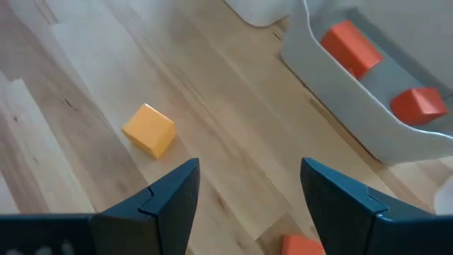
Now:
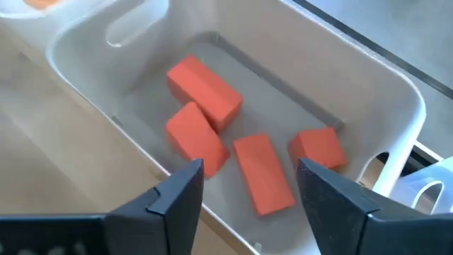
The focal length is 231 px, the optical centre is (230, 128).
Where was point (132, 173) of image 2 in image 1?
[289, 96]
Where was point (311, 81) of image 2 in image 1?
[438, 55]
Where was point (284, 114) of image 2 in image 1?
[403, 80]
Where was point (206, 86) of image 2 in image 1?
[360, 42]
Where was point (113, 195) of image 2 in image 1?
[277, 107]
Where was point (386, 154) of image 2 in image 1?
out of view
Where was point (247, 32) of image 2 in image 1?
[391, 11]
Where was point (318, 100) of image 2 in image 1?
[436, 73]
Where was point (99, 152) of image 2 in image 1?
[265, 77]
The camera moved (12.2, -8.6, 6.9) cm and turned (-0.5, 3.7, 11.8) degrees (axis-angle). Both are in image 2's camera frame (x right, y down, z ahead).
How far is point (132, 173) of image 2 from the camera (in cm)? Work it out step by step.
Match in image 1: (289, 96)
Lens distortion: small
Without the rotation = (289, 96) rotated by (0.5, -3.7, -11.8) degrees = (266, 85)
Shift in x = 266 - 132 = 134 px
Pixels from centre = 266 - 230 = 36 px
Depth = (focal length * move right - pixels from centre * move ahead) / shift = (231 * 12.2 - 36 * 6.9) / 134 = (2818.2 - 248.4) / 134 = 2569.8 / 134 = 19.2 cm
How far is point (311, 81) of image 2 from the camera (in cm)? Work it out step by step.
Match in image 1: (438, 55)
Lens distortion: small
Without the rotation = (438, 55) rotated by (0.5, -3.7, -11.8) degrees = (395, 19)
Shift in x = 395 - 311 = 84 px
Pixels from centre = 395 - 230 = 165 px
Depth = (focal length * move right - pixels from centre * move ahead) / shift = (231 * 12.2 - 165 * 6.9) / 84 = (2818.2 - 1138.5) / 84 = 1679.7 / 84 = 20.0 cm
